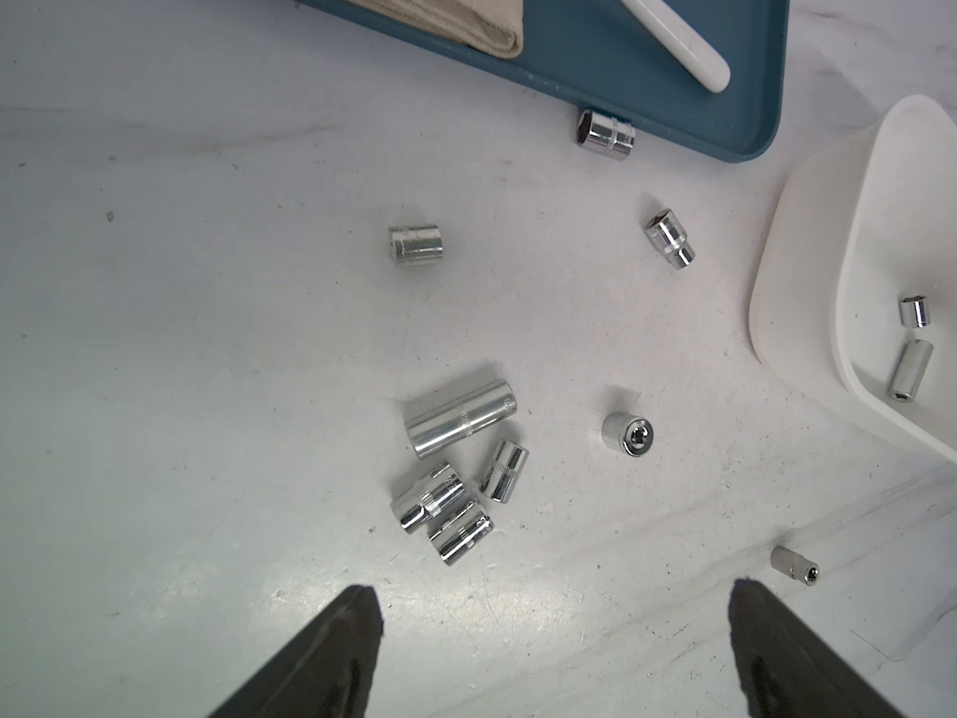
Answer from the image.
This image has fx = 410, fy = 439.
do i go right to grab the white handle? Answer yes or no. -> Yes.
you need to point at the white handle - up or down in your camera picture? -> Up.
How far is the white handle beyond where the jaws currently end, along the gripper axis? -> 20.4cm.
